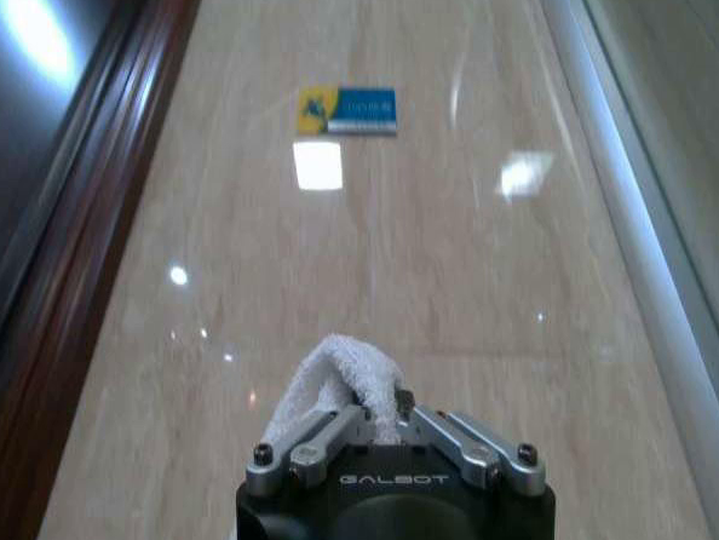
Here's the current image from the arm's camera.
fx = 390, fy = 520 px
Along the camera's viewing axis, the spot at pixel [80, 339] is 38.8 cm out.
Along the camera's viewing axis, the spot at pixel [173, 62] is 56.7 cm out.
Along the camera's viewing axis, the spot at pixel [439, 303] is 42.5 cm out.
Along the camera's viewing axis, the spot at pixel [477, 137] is 52.9 cm out.
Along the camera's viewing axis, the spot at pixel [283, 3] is 65.1 cm out.
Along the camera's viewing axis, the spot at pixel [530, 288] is 43.5 cm out.
